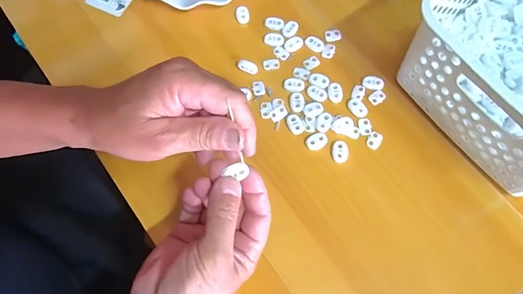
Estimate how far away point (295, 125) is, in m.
0.381
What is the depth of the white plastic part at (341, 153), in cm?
37.5
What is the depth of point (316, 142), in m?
0.375
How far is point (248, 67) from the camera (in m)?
0.400
